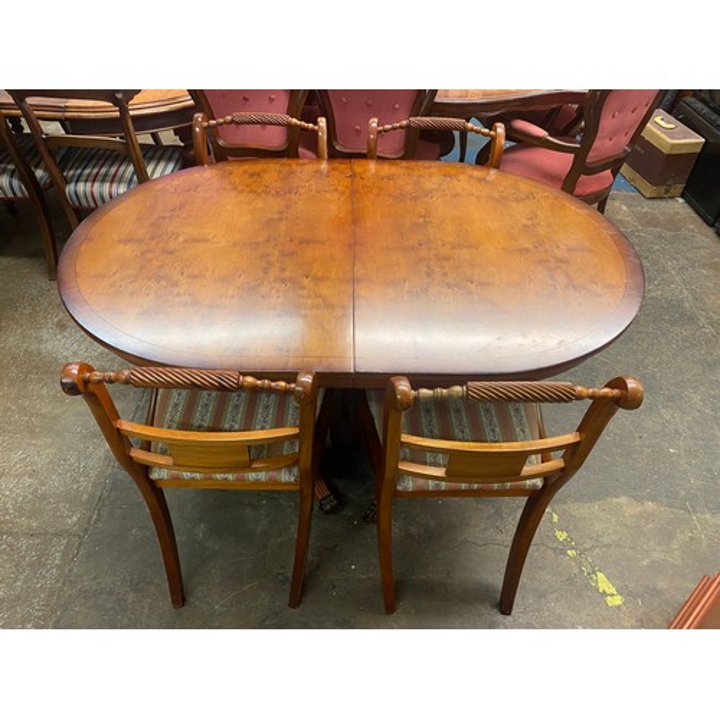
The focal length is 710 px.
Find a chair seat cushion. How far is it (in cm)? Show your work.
Position in the image: (461, 431)
Opposite edges: (379, 435), (539, 434)
Span in the image = √((539 - 379)² + (435 - 434)²) = 160 px
Real span ≈ 38.6 cm
Depth = focal length · real span / span in the image = 710 · 38.6 / 160 = 171.3 cm
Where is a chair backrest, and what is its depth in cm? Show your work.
Position in the image: (501, 455)
Opposite edges: (386, 450), (640, 403)
Span in the image = √((640 - 386)² + (450 - 403)²) = 258 px
Real span ≈ 51.6 cm
Depth = focal length · real span / span in the image = 710 · 51.6 / 258 = 142.0 cm
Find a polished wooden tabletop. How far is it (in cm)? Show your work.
Position in the image: (352, 272)
Opposite edges: (62, 264), (641, 281)
Span in the image = √((641 - 62)² + (281 - 264)²) = 579 px
Real span ≈ 136.2 cm
Depth = focal length · real span / span in the image = 710 · 136.2 / 579 = 167.0 cm
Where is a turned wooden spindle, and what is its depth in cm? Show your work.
Position in the image: (187, 379)
Opposite edges: (85, 375), (294, 385)
Span in the image = √((294 - 85)² + (385 - 375)²) = 209 px
Real span ≈ 39.0 cm
Depth = focal length · real span / span in the image = 710 · 39.0 / 209 = 132.5 cm
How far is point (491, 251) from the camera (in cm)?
173.3
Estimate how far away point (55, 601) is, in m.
1.862
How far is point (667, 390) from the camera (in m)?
2.446
